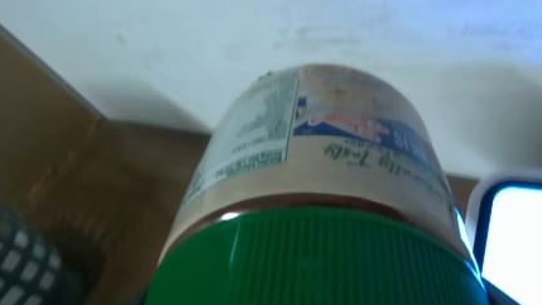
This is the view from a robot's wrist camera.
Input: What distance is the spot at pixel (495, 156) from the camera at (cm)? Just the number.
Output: 28.8
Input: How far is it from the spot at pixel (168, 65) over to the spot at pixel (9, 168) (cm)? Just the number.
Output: 46.2
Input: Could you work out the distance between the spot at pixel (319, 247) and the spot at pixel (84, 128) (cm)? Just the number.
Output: 84.2
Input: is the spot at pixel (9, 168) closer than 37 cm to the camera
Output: No
